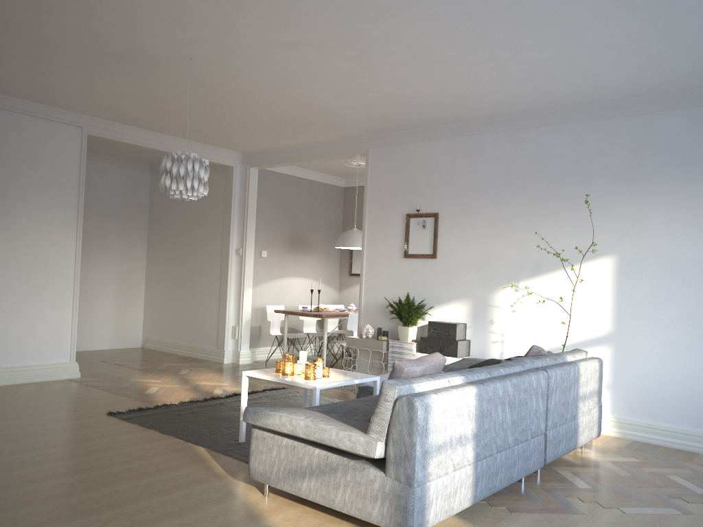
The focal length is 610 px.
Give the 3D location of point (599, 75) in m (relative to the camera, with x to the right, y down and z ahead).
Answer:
(1.84, -1.46, 4.50)

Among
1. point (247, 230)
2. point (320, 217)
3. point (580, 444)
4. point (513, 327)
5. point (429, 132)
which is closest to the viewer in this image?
point (580, 444)

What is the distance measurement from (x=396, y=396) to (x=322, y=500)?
2.24 feet

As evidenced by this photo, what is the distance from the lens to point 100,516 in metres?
2.92

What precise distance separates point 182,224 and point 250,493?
19.9ft

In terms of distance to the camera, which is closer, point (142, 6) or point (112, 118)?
point (142, 6)

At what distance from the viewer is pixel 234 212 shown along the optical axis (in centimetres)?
809

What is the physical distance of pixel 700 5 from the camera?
3.34 metres

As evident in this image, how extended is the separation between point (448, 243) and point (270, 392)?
7.71 ft

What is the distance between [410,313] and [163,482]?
3223 mm

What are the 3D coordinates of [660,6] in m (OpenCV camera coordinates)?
(1.71, -1.48, 3.37)

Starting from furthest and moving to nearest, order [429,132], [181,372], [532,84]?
[181,372] > [429,132] > [532,84]

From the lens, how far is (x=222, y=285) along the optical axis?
8.13 meters

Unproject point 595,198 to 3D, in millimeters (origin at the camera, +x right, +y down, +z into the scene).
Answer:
(2094, -639, 5224)

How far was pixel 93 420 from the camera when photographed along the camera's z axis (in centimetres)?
473

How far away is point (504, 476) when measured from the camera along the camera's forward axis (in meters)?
3.31

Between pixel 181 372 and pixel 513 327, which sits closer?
pixel 513 327

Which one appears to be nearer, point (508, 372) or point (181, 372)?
point (508, 372)

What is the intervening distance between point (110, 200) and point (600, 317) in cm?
686

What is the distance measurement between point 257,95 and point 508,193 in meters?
2.48

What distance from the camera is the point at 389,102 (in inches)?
214

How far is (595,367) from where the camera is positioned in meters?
4.46

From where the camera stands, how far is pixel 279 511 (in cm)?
309
